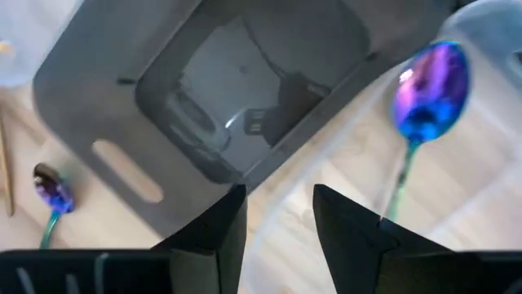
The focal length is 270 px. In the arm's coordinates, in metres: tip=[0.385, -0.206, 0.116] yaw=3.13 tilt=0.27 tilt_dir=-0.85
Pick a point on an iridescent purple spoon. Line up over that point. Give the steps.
Iridescent purple spoon: pixel (432, 93)
Where the gripper would land: (296, 150)
Gap right in the image: about 0.084 m
Gap up in the image: about 0.043 m
Image right, in the arm's axes = (cos(yaw), sin(yaw)) = (cos(3.13), sin(3.13)) = (-1.000, 0.012)
Image up, in the arm's axes = (-sin(yaw), cos(yaw)) = (-0.012, -1.000)
Move = gap right * image right + gap up * image up = 0.084 * (-1.000, 0.012) + 0.043 * (-0.012, -1.000) = (-0.085, -0.042) m
Goal = tip + move = (0.385, -0.206) + (-0.085, -0.042) = (0.300, -0.248) m
Length of the move = sqrt((-0.085)^2 + (-0.042)^2) = 0.095 m
Lined up already (within 0.02 m)? 0.095 >= 0.02, so no
